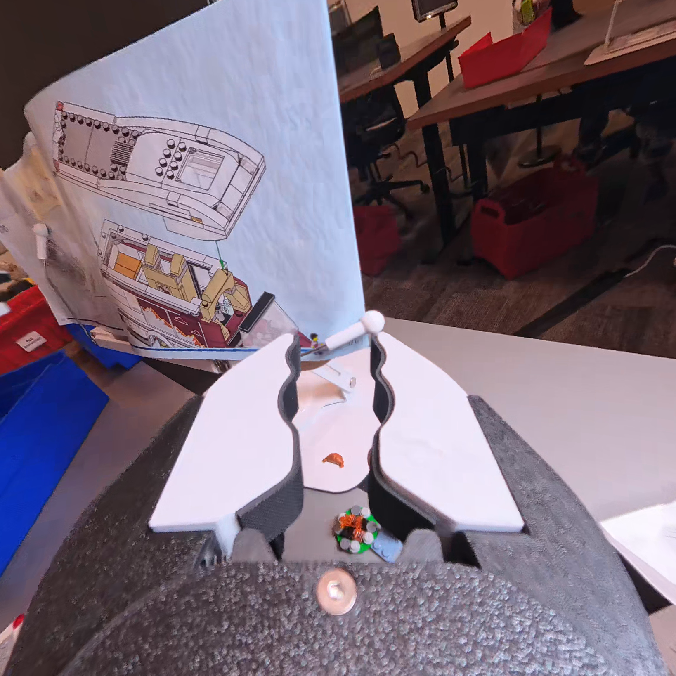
Distance (the surface at (509, 303), the surface at (268, 329)): 1.458 meters
the surface at (667, 556) to the surface at (213, 443) straight line: 0.167 meters
the surface at (213, 443)-the surface at (265, 228) closer to camera: the surface at (213, 443)
